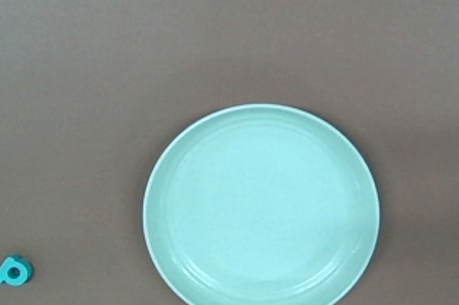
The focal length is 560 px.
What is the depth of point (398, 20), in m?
0.463
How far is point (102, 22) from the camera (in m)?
0.453
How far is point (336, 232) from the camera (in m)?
0.502
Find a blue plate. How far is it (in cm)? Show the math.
Location: (262, 211)
Opposite edges: (144, 216), (378, 216)
Span in pixels = 378 − 144 = 234 px
Physical span ≈ 20.0 cm
Distance = focal length × physical span / span in pixels = 560 × 20.0 / 234 = 47.9 cm
